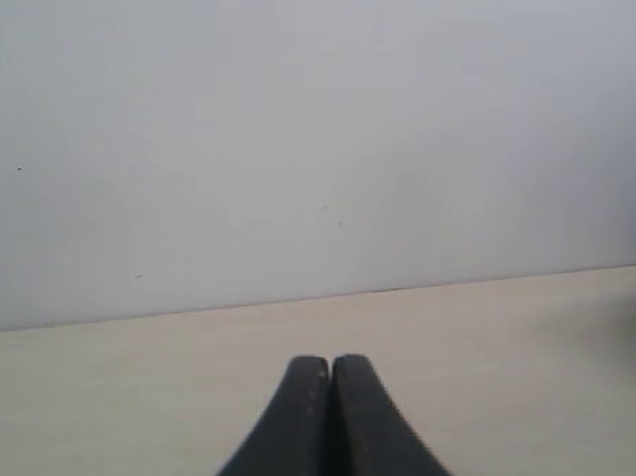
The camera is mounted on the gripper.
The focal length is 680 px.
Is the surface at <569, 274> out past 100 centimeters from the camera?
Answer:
no
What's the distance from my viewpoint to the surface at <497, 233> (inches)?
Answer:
It's 28.8 inches away.
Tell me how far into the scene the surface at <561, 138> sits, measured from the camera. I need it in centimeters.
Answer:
The depth is 69.6 centimeters.
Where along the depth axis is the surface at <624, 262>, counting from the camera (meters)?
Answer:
Roughly 0.768 meters.
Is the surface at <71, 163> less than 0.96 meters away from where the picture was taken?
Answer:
yes
